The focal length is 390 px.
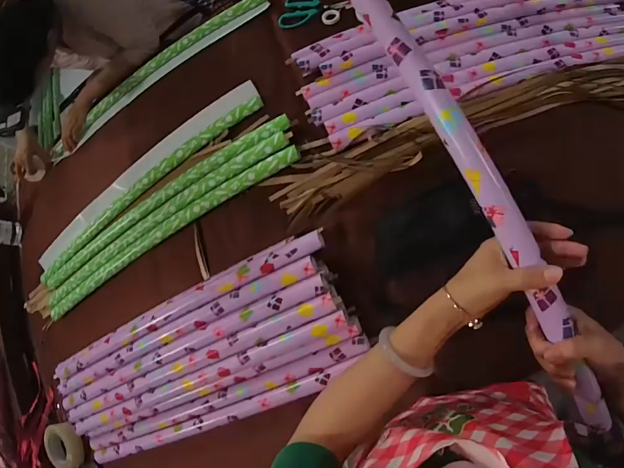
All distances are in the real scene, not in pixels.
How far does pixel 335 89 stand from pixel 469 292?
468 millimetres

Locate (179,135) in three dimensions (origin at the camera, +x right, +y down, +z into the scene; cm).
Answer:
(-27.7, -20.2, 75.4)

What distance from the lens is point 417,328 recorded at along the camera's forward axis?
0.352m

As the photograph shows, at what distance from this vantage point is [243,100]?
725 mm

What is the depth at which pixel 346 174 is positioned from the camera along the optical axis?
635 mm

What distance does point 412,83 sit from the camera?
1.063 feet

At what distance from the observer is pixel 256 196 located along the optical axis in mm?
697

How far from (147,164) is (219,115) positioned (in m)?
0.185

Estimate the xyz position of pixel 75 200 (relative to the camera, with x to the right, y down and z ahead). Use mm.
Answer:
(-594, -99, 841)

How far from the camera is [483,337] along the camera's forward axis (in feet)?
2.160

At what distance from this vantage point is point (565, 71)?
21.91 inches

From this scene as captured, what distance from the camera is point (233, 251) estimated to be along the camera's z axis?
696mm

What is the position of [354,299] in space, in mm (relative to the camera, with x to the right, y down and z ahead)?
(67, 103, 609)

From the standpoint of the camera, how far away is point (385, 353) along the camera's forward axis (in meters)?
0.362

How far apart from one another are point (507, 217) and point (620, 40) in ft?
2.056
